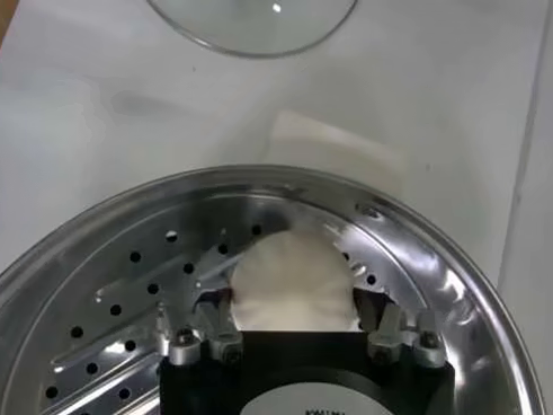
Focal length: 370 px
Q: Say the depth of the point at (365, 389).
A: Roughly 132 mm.
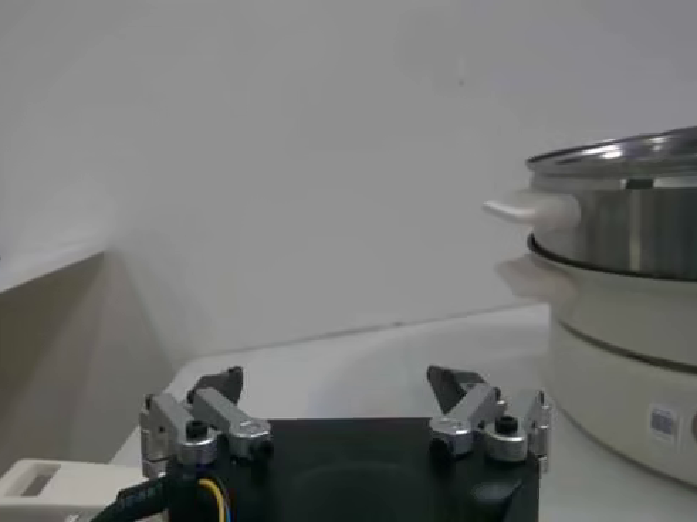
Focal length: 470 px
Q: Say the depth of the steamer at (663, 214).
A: Roughly 286 mm.
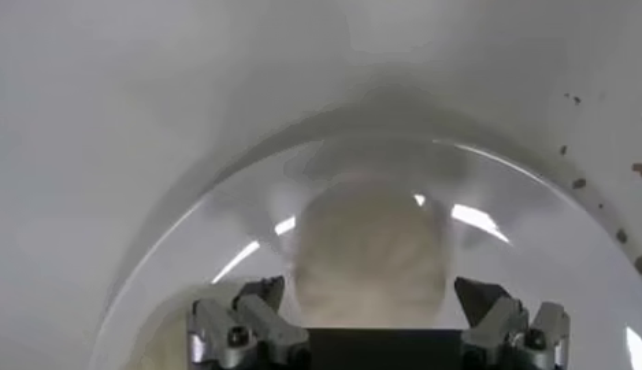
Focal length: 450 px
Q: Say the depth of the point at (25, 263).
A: Roughly 265 mm.
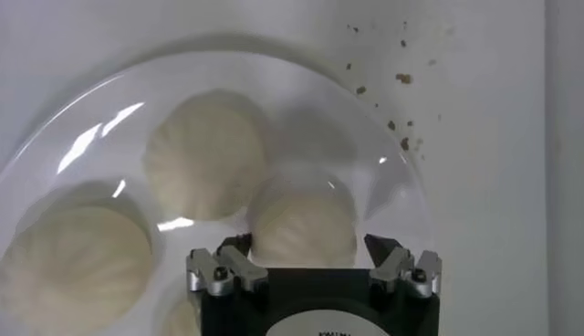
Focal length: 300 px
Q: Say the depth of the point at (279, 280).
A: Roughly 153 mm.
